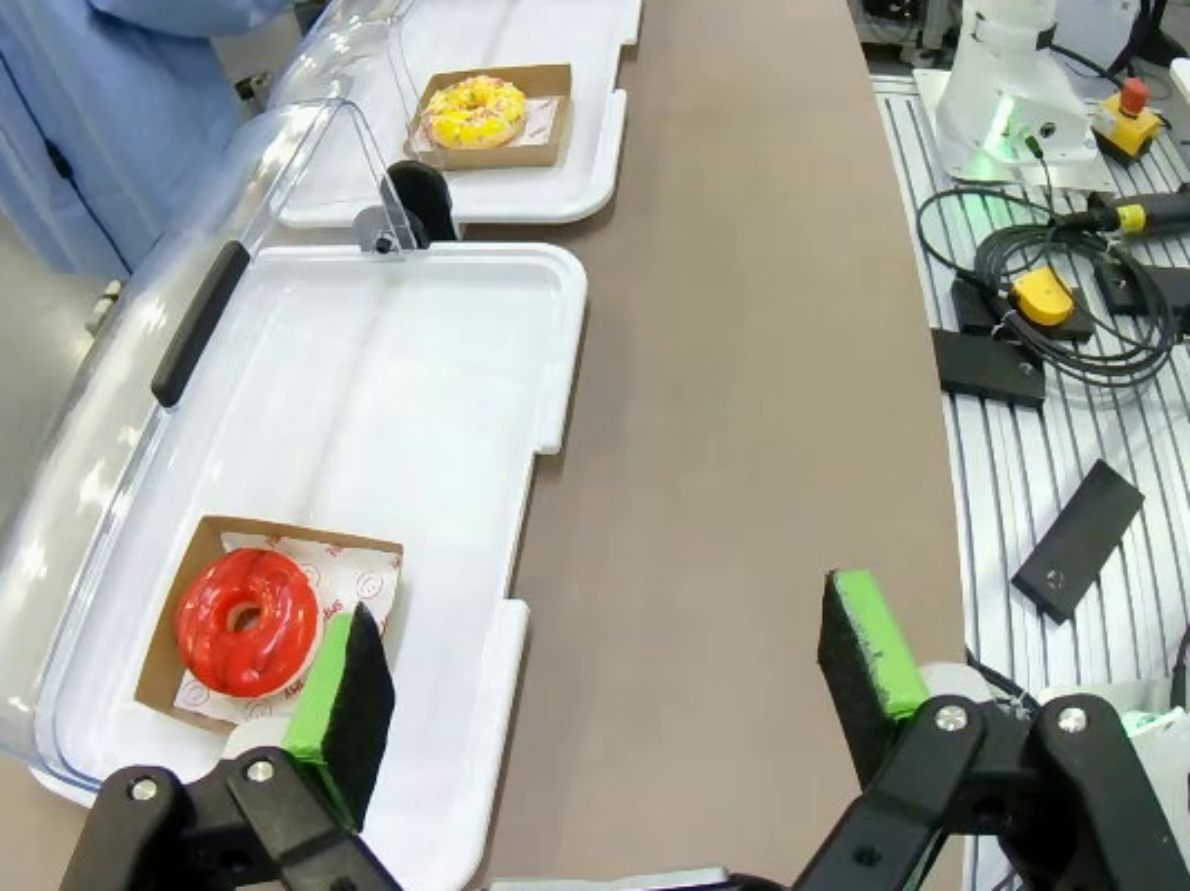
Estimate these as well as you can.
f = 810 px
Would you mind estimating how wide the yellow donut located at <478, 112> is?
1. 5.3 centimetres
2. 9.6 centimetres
2

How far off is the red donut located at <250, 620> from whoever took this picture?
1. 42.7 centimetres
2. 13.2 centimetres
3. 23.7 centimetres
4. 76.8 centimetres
1

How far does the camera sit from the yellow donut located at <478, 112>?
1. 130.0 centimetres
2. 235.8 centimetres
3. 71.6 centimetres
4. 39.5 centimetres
3

